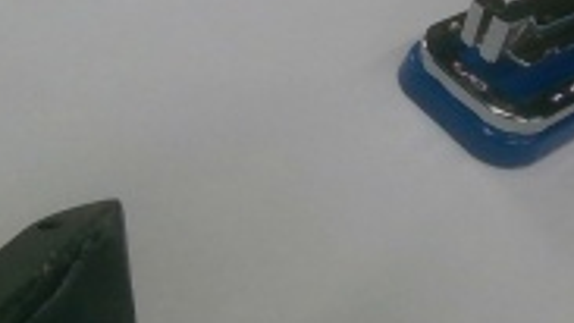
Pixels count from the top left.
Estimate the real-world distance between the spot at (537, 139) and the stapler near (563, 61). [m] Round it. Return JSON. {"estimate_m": 0.03}
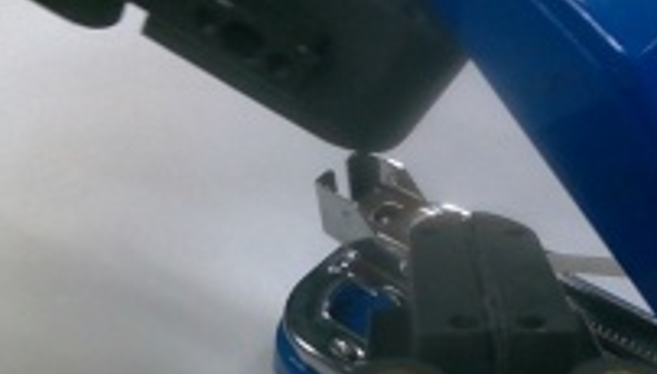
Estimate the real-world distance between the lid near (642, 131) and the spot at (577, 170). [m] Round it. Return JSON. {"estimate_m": 0.01}
